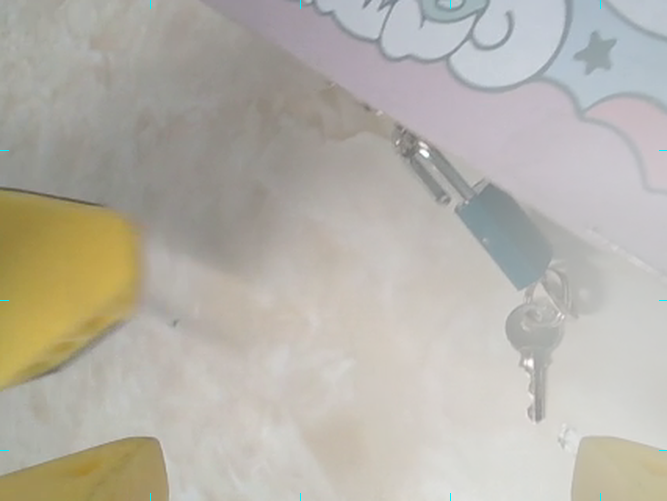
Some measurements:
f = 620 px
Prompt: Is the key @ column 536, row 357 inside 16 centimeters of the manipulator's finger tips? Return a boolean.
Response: true

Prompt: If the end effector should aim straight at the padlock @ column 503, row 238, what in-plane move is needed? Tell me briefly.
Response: Move 3.1 centimeters right and 1.0 centimeters up to align with the padlock @ column 503, row 238.

